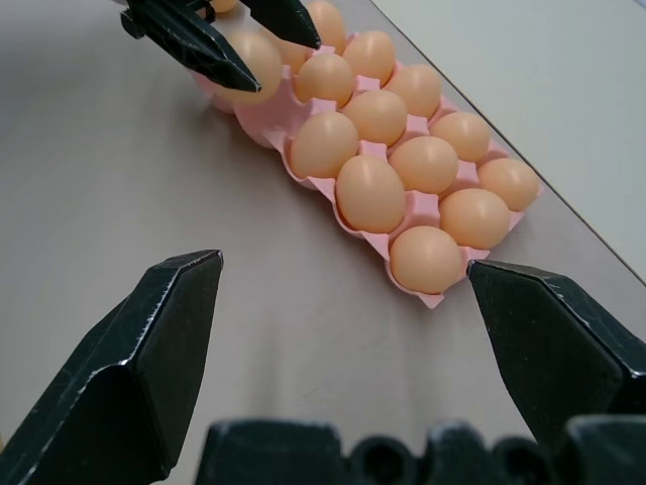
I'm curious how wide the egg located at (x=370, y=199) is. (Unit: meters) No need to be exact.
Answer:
0.04 meters
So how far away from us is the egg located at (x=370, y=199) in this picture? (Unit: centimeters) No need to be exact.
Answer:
22 centimeters
